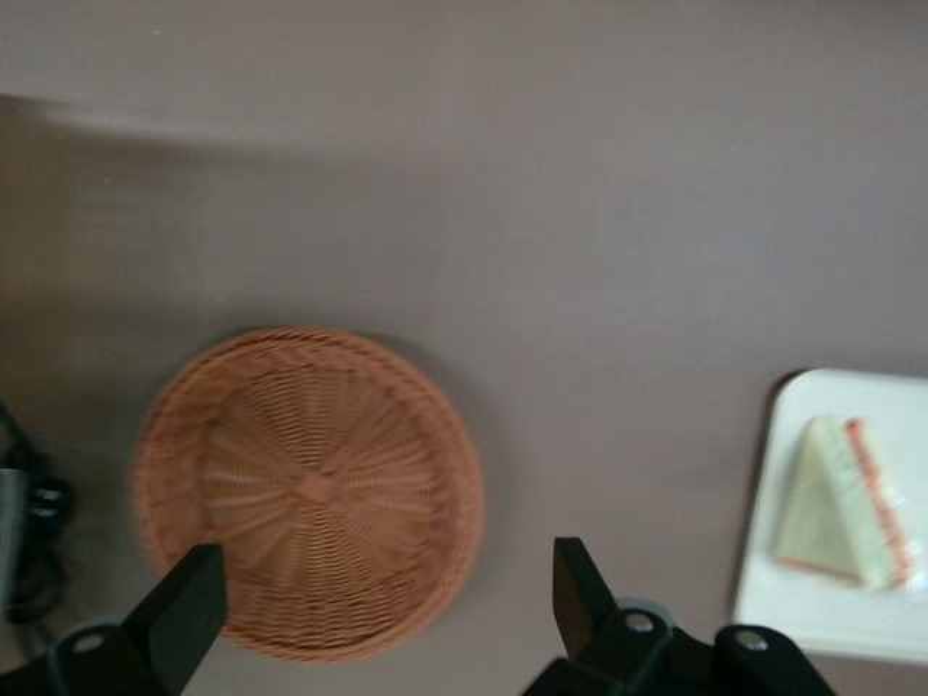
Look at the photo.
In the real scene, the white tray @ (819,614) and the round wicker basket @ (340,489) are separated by 46.2 cm, point to point.
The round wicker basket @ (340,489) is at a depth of 50.7 cm.
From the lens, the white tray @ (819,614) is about 52.4 cm away.
